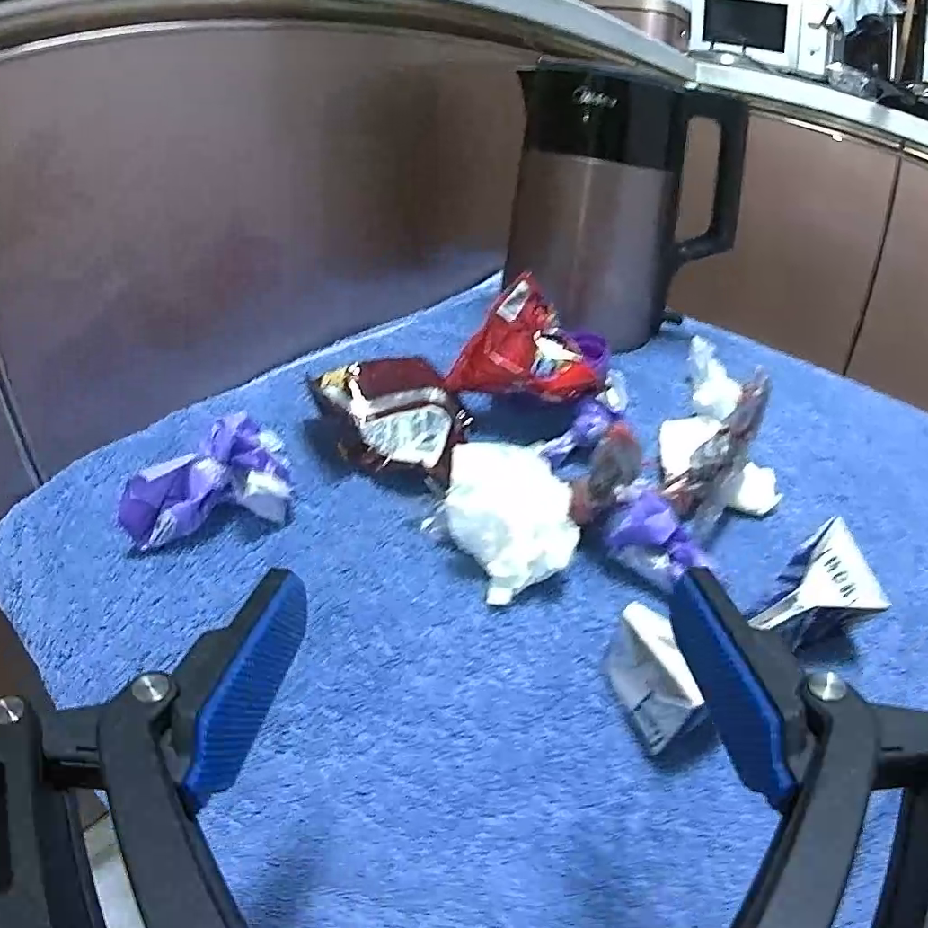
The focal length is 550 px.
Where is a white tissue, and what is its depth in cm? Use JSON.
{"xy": [504, 509], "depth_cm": 23.9}
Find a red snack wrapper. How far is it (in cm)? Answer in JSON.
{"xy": [394, 412], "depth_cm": 32.0}
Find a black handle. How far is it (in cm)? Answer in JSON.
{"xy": [703, 104], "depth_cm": 38.1}
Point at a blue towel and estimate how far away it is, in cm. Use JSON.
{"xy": [449, 801], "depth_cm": 15.8}
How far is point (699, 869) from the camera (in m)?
0.133
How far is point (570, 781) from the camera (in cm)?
16.7
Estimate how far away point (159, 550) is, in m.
0.239
